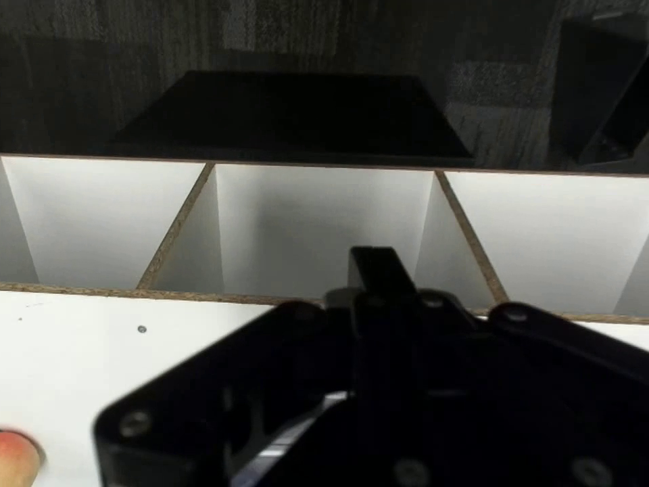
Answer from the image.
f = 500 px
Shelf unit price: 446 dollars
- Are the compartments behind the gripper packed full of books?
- No, they look empty.
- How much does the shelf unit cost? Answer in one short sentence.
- The shelf unit costs 446 dollars.
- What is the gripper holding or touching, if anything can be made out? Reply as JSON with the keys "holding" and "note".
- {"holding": null, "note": "no held object can be made out"}
- Give me the depth of the white shelf cabinet at (51, 365).
- 0.434 m.
- What depth does the camera see the surface at (59, 180) at?
- 0.665 m.
- The surface at (19, 308) or the surface at (266, 24): which one is nearer the camera?
- The surface at (19, 308).
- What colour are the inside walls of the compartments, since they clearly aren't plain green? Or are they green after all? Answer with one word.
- White
